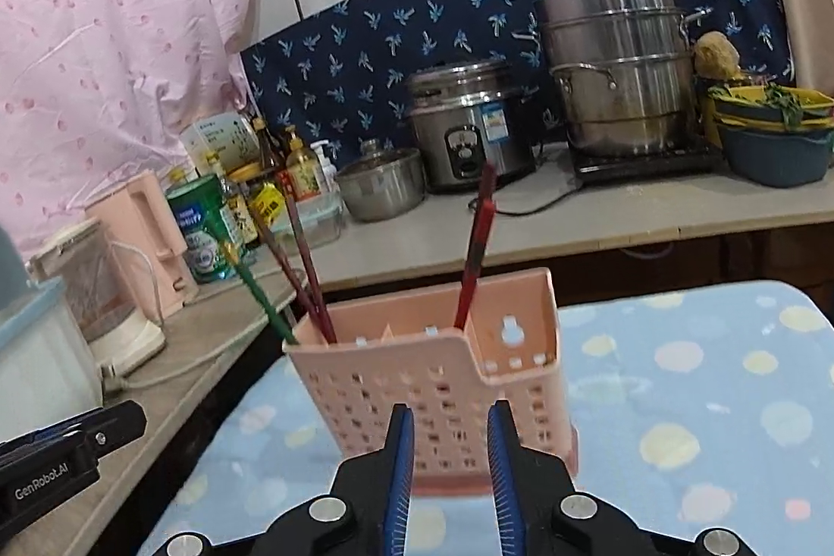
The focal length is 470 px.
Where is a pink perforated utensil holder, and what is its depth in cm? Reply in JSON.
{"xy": [401, 350], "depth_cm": 28.5}
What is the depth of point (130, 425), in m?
0.18
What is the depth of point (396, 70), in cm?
110.5
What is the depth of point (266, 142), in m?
1.09
